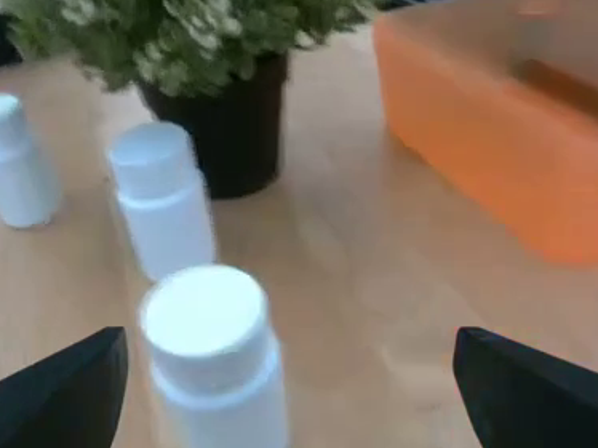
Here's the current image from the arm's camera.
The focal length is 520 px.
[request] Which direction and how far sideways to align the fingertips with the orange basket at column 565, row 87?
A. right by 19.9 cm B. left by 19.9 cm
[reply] A.
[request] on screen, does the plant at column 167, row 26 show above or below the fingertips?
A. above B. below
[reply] A.
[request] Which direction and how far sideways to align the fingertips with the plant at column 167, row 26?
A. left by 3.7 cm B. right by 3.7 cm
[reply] A.
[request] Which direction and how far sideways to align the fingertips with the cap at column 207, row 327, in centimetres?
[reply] Left by 2.0 cm.
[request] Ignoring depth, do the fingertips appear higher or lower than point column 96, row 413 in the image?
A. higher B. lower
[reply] A.
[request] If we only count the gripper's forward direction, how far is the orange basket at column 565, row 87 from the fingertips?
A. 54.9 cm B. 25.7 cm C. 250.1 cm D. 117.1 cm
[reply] B.
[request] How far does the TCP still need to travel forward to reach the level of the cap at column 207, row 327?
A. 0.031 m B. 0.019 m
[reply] A.
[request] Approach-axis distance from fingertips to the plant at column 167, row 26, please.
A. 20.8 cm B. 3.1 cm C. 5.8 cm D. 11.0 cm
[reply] D.
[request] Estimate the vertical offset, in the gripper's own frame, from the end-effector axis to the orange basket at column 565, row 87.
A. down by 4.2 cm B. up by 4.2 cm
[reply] B.
